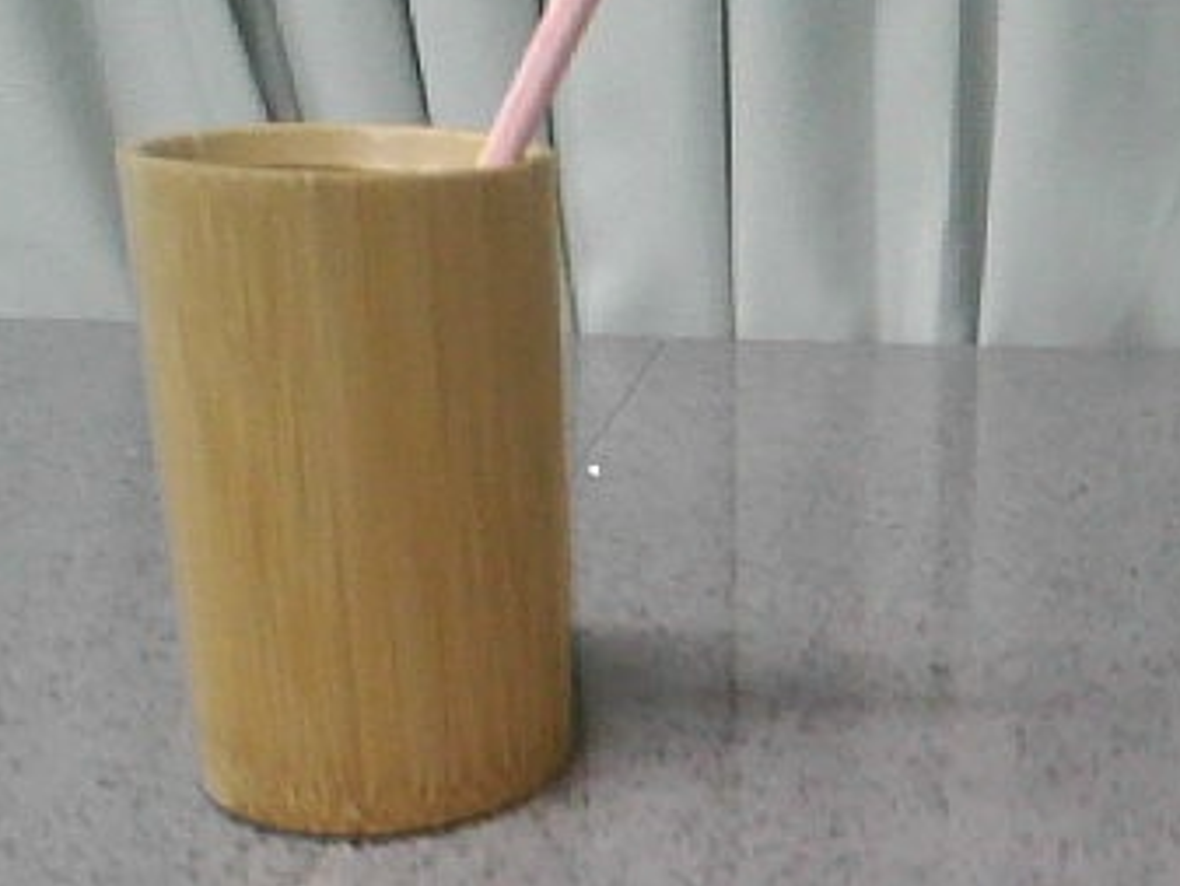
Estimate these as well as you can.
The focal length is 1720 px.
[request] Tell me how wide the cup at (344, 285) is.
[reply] Close to 7.7 centimeters.
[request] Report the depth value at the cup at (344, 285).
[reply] About 30.9 centimeters from the camera.
